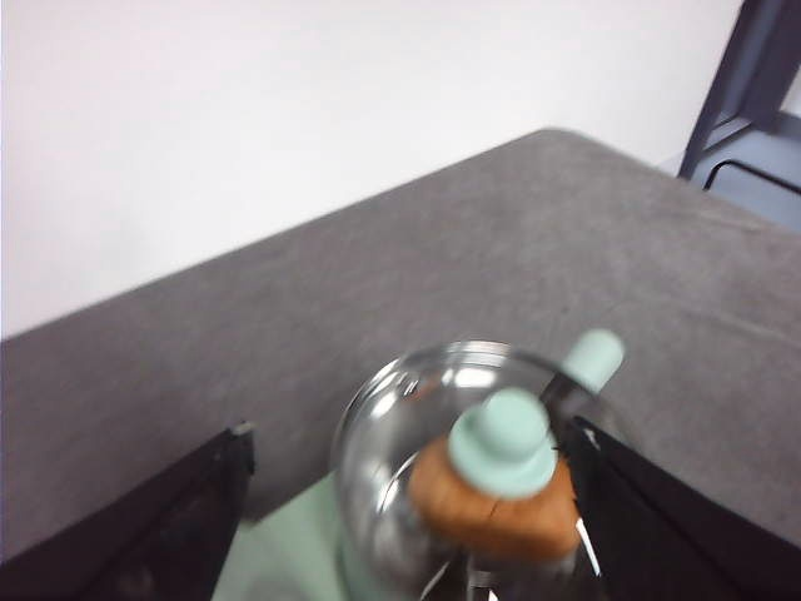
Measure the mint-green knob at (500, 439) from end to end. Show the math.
Actual size ~ 4.4 cm
Edges: (479, 406), (534, 492)
Apparent size = sqrt((534 - 479)**2 + (492 - 406)**2) = 102 px
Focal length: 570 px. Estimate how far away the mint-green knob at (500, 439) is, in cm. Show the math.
Depth = focal length * actual size / apparent size = 570 * 4.4 / 102 = 24.6 cm
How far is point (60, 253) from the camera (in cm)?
49.5
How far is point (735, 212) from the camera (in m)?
0.75
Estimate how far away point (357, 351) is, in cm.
52.2
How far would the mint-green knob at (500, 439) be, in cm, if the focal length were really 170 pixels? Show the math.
Depth = focal length * actual size / apparent size = 170 * 4.4 / 102 = 7.3 cm
